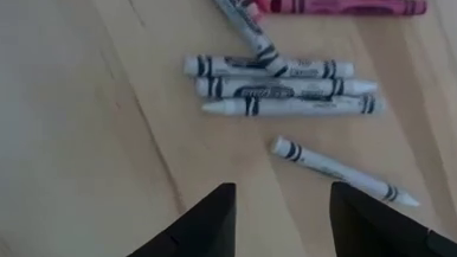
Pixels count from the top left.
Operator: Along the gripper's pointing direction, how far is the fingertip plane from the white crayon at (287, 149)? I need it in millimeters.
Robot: 74 mm
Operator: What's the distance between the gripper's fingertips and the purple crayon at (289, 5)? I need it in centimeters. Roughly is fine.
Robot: 10 cm
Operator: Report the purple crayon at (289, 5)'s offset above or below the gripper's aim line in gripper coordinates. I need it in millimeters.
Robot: 46 mm up
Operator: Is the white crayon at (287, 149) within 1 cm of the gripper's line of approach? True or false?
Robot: false
